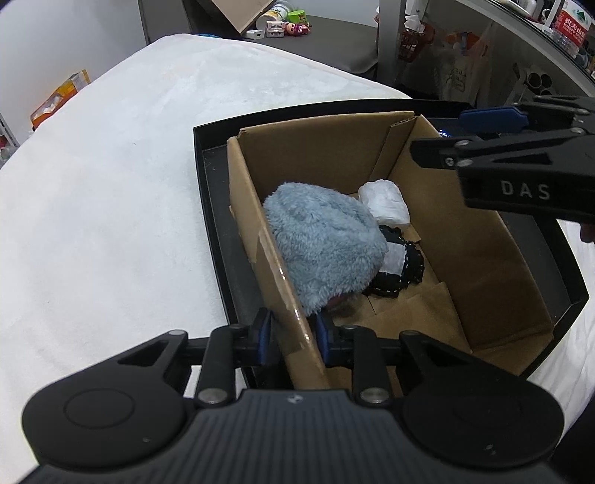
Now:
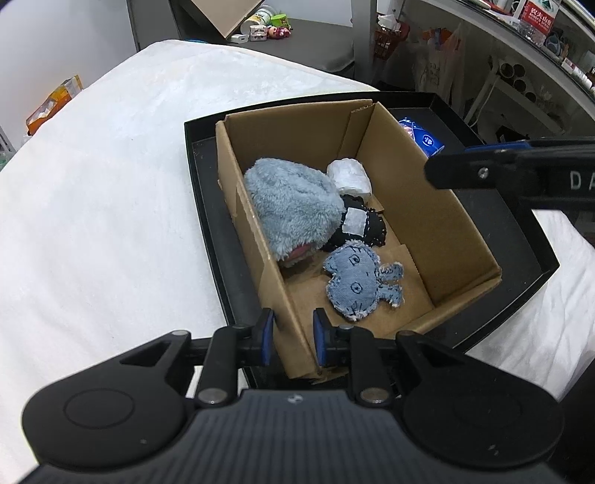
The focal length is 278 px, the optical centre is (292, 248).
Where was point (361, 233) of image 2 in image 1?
[399, 272]
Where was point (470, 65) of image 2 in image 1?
[497, 72]
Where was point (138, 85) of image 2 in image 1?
[144, 82]
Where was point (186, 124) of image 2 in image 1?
[196, 129]
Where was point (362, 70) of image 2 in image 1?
[385, 72]
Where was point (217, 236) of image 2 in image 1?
[231, 269]
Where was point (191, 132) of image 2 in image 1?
[201, 139]
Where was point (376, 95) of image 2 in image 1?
[411, 103]
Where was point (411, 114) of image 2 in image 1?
[446, 126]
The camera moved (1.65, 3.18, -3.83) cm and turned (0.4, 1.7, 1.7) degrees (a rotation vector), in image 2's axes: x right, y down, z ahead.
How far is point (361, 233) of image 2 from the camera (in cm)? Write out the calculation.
In image 1: (399, 272)
Lens distortion: small
With the camera's turn undone = (399, 272) rotated by (-0.4, -1.7, -1.7) degrees = (390, 271)
Shift in y = 271 - 233 = 38 px
Pixels from centre = 271 - 248 = 23 px
Depth = (focal length * move down - pixels from centre * move ahead) / shift = (278 * 3.18 - 23 * (-3.83)) / 38 = (884.04 - (-88.09)) / 38 = 972.13 / 38 = 25.6 cm
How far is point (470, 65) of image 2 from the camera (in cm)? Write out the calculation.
In image 1: (497, 72)
Lens distortion: too large to triangulate
Estimated depth ≈ 50.5 cm
